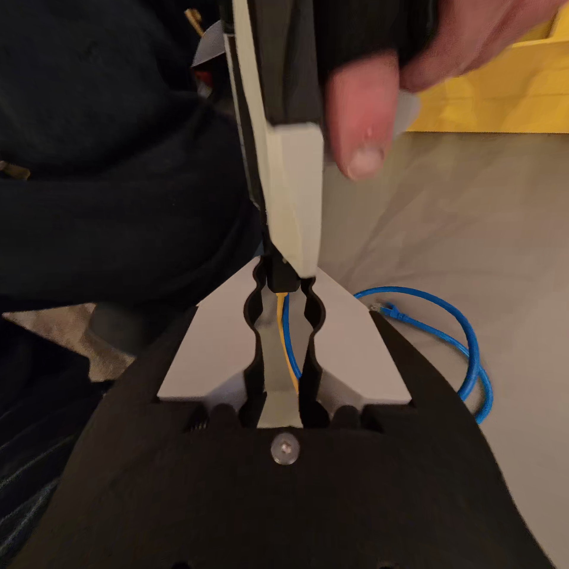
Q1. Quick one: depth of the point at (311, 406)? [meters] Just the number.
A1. 0.274

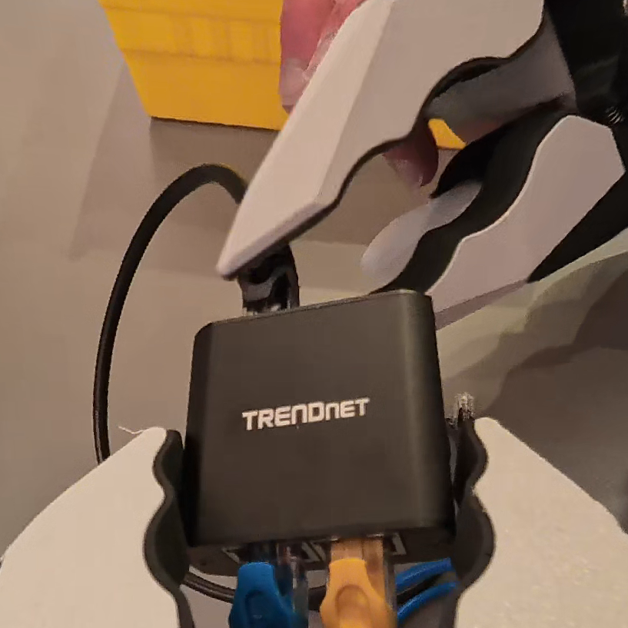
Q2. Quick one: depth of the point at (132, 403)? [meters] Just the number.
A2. 0.358

